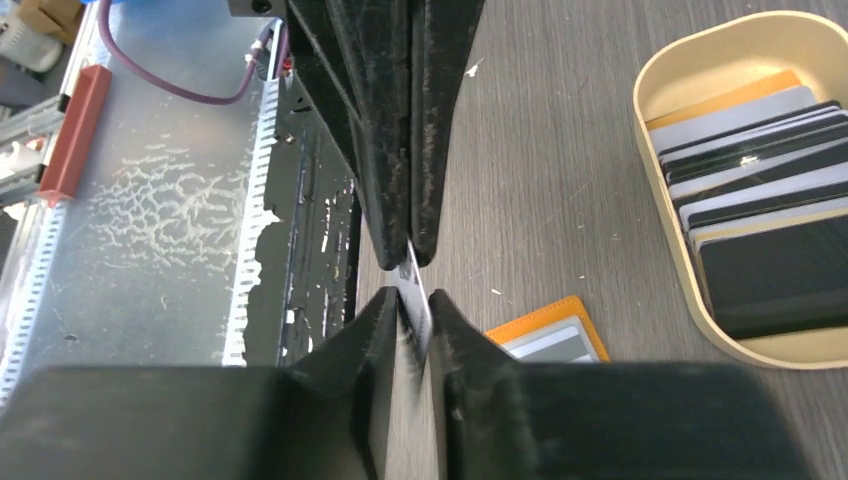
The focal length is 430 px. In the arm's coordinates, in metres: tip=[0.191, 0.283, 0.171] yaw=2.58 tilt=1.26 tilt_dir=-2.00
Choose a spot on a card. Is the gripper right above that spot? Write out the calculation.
Card: at (796, 97)
Going straight down, the gripper lands at: (504, 349)
Offset right in the image ~ 0.183 m
Offset up in the image ~ 0.127 m
Image right, in the arm's axes = (cos(yaw), sin(yaw)) = (cos(2.58), sin(2.58)) = (-0.846, 0.533)
Image up, in the arm's axes = (-sin(yaw), cos(yaw)) = (-0.533, -0.846)
Move = offset right * image right + offset up * image up = 0.183 * (-0.846, 0.533) + 0.127 * (-0.533, -0.846) = (-0.223, -0.010) m
Goal = tip + move = (0.191, 0.283) + (-0.223, -0.010) = (-0.032, 0.273) m
Length of the move = sqrt((-0.223)**2 + (-0.010)**2) = 0.223 m
Lined up (within 0.02 m)? 0.223 >= 0.02, so no
